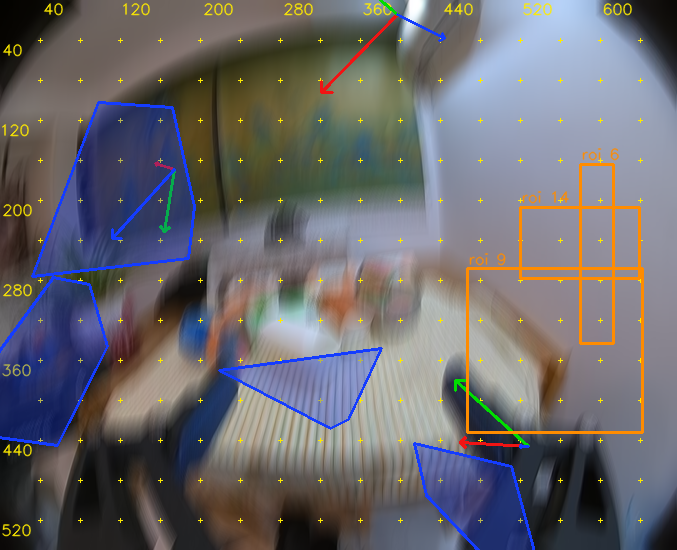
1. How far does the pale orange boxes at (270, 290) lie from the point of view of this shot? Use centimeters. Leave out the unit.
53.6
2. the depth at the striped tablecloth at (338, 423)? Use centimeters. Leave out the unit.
24.8
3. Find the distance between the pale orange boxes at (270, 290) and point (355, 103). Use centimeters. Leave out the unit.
165.4
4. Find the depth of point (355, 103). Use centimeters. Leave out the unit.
148.6
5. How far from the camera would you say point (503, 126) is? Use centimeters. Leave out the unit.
77.4
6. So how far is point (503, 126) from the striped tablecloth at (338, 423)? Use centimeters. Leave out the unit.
120.2
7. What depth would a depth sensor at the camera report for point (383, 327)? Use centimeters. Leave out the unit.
42.6
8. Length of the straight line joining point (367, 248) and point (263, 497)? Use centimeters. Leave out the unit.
178.1
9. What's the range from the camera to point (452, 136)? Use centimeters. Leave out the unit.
128.0
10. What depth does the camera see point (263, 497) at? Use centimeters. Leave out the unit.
23.0
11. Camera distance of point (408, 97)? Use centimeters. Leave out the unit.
145.6
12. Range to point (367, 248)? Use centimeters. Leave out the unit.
189.4
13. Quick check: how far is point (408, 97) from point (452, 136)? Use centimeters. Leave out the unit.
53.4
